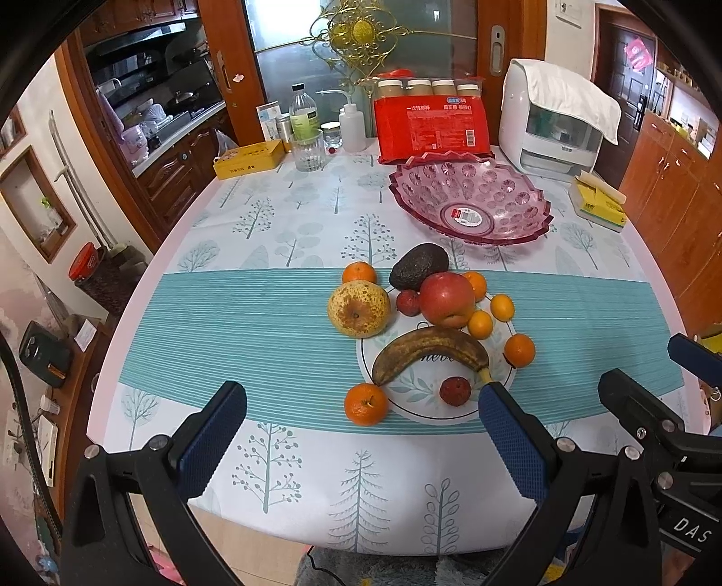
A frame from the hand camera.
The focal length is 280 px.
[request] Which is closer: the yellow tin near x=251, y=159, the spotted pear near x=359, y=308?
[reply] the spotted pear
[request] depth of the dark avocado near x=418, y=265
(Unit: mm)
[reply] 333 mm
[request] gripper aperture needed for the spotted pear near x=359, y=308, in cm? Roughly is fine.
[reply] 7 cm
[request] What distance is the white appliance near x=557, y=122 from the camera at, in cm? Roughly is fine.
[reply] 40 cm
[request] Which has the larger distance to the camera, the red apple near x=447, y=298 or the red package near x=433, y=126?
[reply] the red package
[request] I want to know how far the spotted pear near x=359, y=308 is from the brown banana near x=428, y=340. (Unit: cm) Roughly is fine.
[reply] 8 cm
